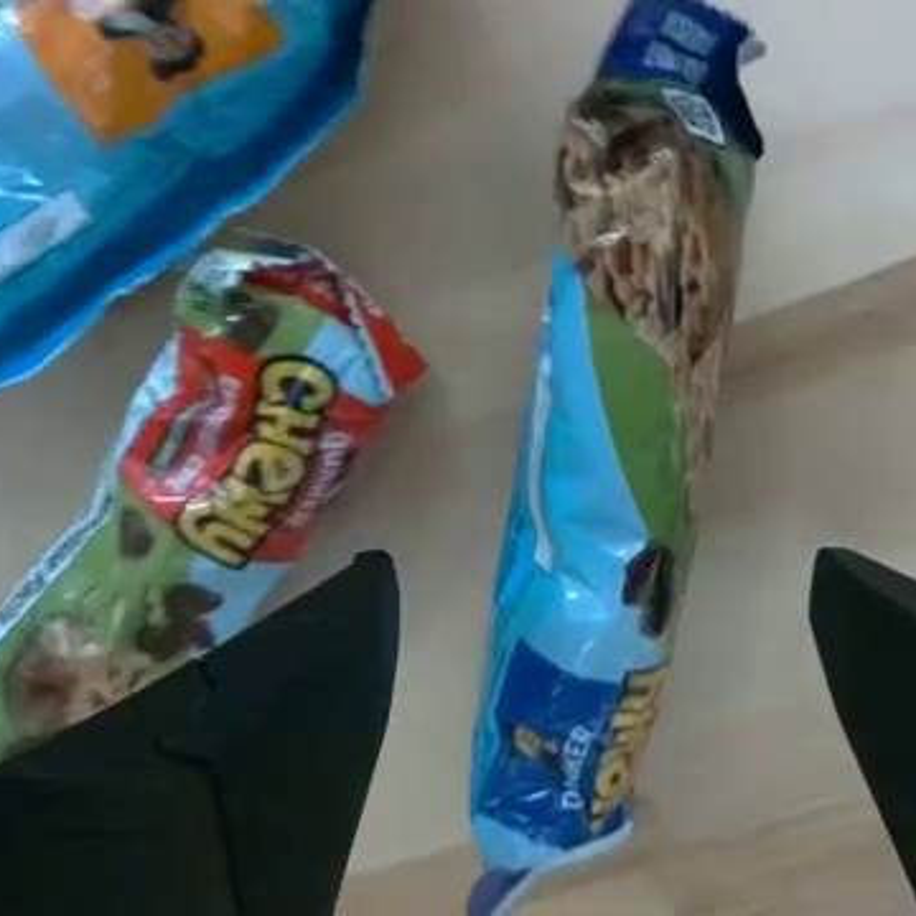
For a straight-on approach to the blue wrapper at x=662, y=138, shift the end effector 0.1 inches to the right and 2.2 inches up.
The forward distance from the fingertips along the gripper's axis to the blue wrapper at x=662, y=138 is 0.2 inches.
